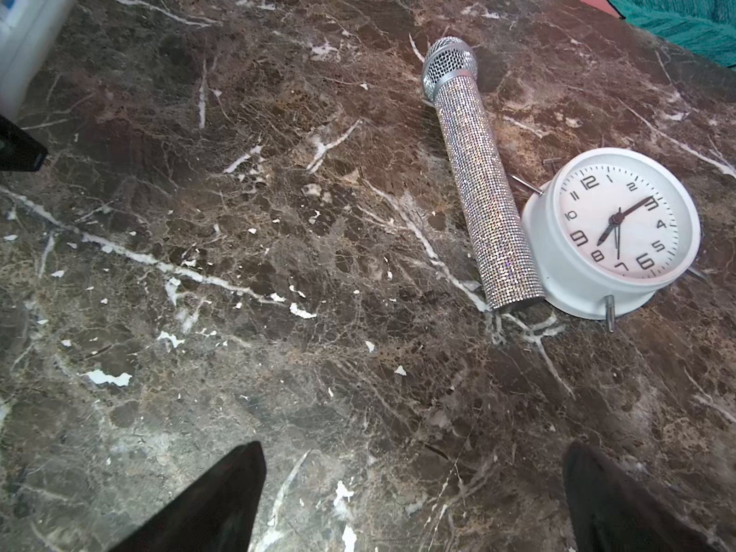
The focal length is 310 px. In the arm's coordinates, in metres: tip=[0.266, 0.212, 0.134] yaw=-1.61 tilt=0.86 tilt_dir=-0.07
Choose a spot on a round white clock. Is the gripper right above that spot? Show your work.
Round white clock: at (614, 224)
Where the gripper would land: (401, 441)
Gap right in the image ≈ 0.147 m
Gap up in the image ≈ 0.130 m
Image right, in the arm's axes = (cos(yaw), sin(yaw)) = (cos(-1.61), sin(-1.61)) = (-0.039, -0.999)
Image up, in the arm's axes = (-sin(yaw), cos(yaw)) = (0.999, -0.039)
Move = gap right × image right + gap up × image up = 0.147 × (-0.039, -0.999) + 0.130 × (0.999, -0.039) = (0.124, -0.152) m
New position = tip + move = (0.266, 0.212) + (0.124, -0.152) = (0.390, 0.060) m
Distance to move = √(0.124² + (-0.152)²) = 0.196 m
Lined up (within 0.02 m)? 0.196 ≥ 0.02, so no
